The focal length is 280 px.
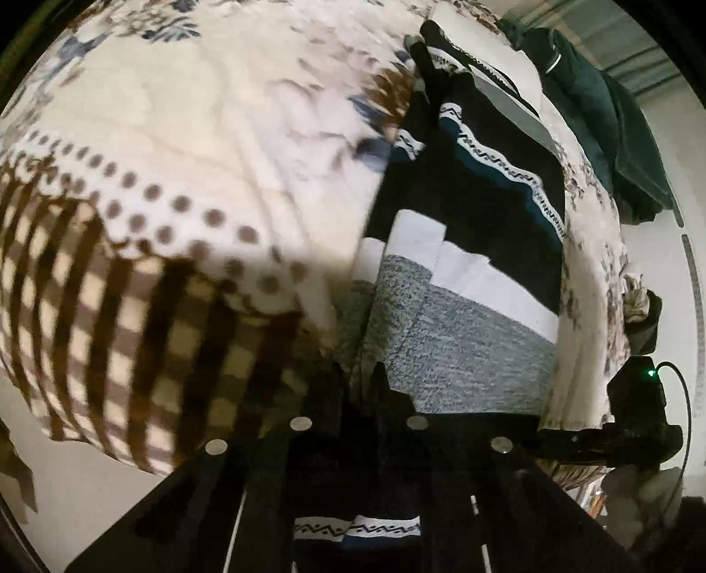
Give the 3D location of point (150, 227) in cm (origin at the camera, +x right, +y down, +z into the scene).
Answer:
(-13.8, -4.2, 14.7)

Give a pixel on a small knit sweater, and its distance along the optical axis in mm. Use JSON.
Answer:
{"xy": [468, 244], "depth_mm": 196}

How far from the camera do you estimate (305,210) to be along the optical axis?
0.192 meters

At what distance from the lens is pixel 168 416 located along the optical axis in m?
0.132

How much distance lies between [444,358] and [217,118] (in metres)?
0.259

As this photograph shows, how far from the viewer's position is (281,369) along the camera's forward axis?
0.545 feet

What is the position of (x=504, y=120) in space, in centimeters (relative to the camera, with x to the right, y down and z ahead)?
(15.4, -17.3, 21.3)

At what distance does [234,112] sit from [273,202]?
9.8cm

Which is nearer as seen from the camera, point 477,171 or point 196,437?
point 196,437

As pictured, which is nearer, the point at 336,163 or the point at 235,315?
the point at 235,315

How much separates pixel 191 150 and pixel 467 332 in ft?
0.823

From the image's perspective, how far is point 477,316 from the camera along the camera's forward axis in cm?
19.4

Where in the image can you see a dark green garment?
(595, 106)

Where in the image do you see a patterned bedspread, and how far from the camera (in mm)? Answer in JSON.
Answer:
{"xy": [182, 142], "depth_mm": 164}

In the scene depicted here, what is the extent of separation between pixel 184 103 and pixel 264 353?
21.5 cm

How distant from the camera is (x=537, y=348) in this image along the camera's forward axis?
0.690ft

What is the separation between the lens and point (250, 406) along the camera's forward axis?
0.155 m

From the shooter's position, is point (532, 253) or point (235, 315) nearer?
point (235, 315)

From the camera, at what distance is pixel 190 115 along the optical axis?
0.165 meters

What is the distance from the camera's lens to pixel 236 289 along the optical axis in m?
0.165
